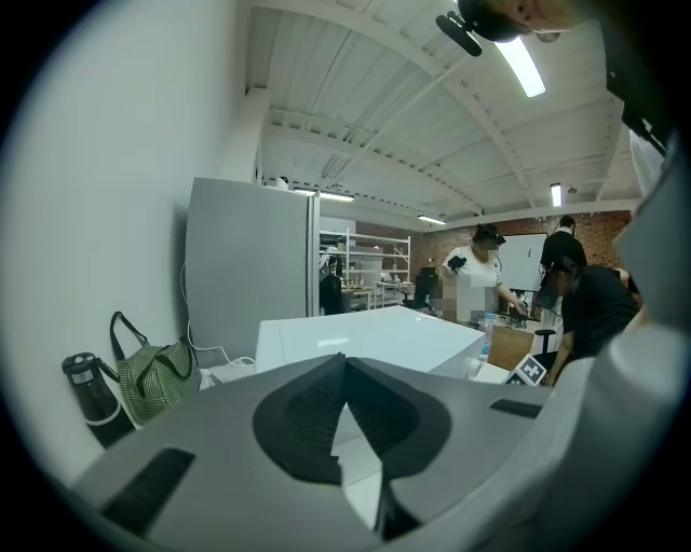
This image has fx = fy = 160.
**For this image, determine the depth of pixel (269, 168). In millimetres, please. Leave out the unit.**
2703

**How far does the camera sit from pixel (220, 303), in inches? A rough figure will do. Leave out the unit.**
22

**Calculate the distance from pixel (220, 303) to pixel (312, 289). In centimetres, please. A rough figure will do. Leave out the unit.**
41

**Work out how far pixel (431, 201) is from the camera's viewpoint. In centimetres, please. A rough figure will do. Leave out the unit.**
390

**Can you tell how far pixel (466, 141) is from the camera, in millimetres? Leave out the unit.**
1632

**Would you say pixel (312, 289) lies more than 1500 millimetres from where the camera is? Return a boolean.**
false

